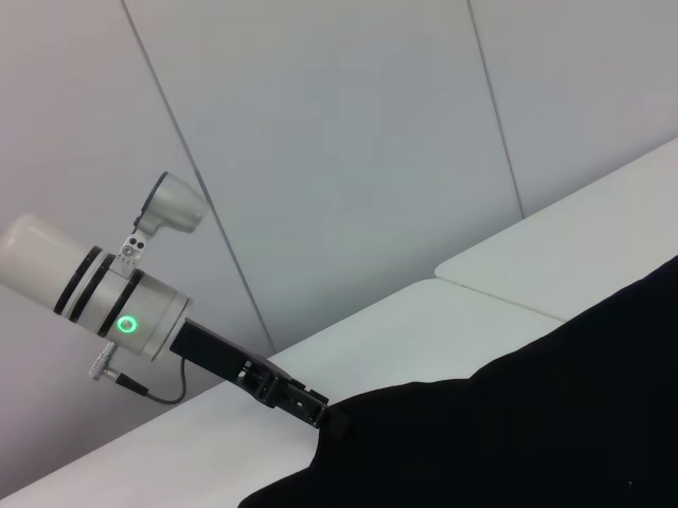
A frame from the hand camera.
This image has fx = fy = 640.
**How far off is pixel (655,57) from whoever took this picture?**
About 0.91 meters.

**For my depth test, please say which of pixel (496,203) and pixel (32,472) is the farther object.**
Pixel (496,203).

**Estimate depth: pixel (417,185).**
About 0.83 meters.

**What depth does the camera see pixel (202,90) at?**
About 0.72 meters.

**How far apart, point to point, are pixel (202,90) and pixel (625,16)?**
About 0.57 meters.

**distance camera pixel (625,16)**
About 0.87 meters.

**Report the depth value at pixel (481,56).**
About 0.82 meters.

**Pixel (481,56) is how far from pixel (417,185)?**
About 0.18 meters.

